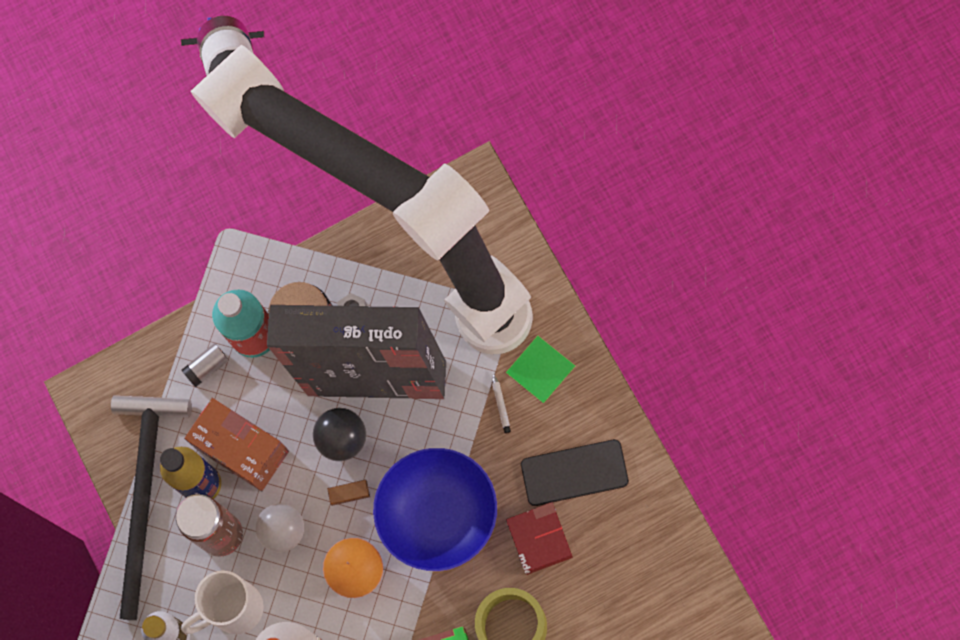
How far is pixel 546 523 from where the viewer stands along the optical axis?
9.939 feet

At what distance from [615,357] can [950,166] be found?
2.282ft

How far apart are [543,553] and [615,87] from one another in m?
1.340

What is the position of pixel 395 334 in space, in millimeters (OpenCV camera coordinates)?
(-108, 19, 2845)

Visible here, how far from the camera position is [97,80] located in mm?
4238

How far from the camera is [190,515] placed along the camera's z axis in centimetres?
295.6

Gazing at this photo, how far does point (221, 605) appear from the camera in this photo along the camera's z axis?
307.0 cm

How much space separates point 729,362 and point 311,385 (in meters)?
1.119

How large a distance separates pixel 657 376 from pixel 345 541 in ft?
3.587

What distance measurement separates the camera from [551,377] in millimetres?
3105

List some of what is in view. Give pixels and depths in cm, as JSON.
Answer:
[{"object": "phone", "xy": [574, 472], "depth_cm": 306.1}, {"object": "block", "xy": [348, 492], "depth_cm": 308.1}]

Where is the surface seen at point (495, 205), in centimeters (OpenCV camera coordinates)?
(2.2, -16.4, 318.2)

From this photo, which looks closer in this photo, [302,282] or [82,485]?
[302,282]

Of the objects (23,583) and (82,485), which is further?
(82,485)

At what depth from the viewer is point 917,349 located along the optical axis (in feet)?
12.898

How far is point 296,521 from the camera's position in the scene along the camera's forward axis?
3.039m

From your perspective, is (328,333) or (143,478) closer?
(328,333)

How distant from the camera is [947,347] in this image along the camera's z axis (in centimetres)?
392.6
